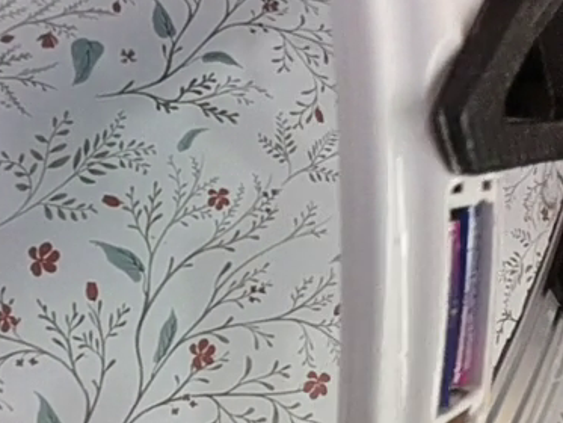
> The surface at [467, 372] — depth?
11.5cm
> I want to know how far the surface at [35, 71] is from the camera.
25.9cm
> quick q: the surface at [147, 367] farther from cam than the surface at [334, 156]? True or false?
False
> How far do you reckon the surface at [334, 156] is from the surface at [129, 346]?
18.4cm
> If I'm looking through this camera, how far away is the surface at [129, 346]?
24.4cm
> Tell me how far into the scene the surface at [195, 316] sits, measured from the camera.
26.7cm
> Estimate the true distance between the surface at [467, 372] and the surface at [147, 367].
17.8cm
> Find the distance between the surface at [113, 138] and the camera.
27.2cm
